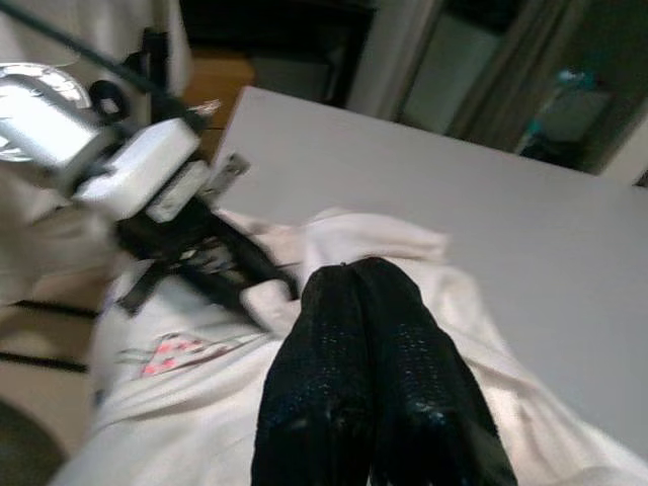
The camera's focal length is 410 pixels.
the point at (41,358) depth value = 88.1 centimeters.
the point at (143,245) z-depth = 22.4 centimeters.
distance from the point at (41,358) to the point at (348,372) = 105.5 centimeters.
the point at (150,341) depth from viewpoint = 22.1 centimeters.
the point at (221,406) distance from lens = 20.1 centimeters.
